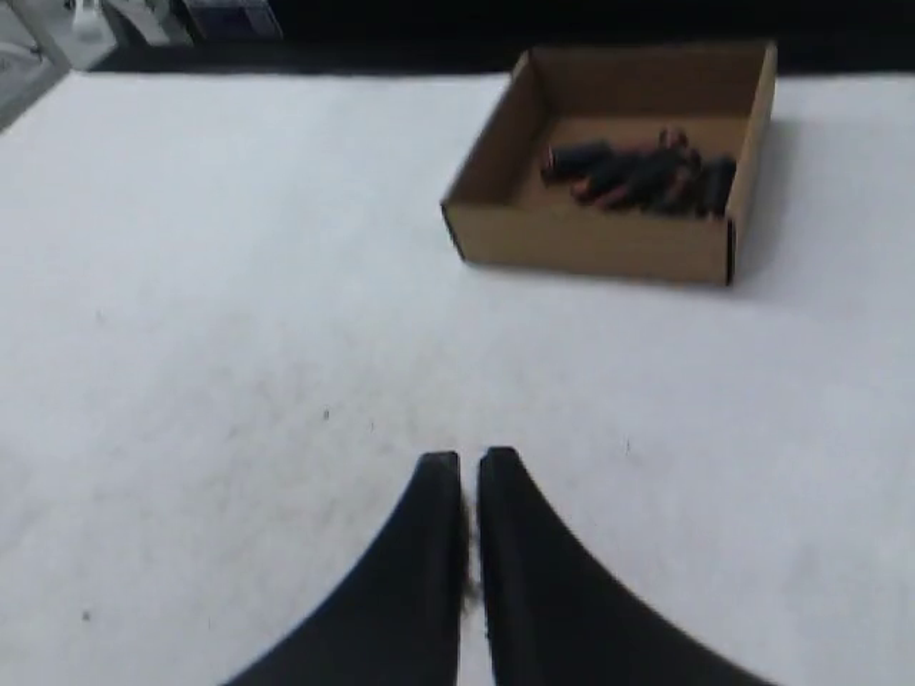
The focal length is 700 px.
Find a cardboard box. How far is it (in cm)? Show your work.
Position in the image: (586, 243)
Edges: (476, 140), (757, 165)
Size in the image = √((757 - 476)² + (165 - 140)²) = 282 px
Actual size ≈ 15.4 cm
Distance = focal length × actual size / size in the image = 700 × 15.4 / 282 = 38.2 cm
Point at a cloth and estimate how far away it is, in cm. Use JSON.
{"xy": [216, 286], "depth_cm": 45.9}
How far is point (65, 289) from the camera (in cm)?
50.4
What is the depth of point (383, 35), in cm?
67.8
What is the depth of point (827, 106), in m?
0.41
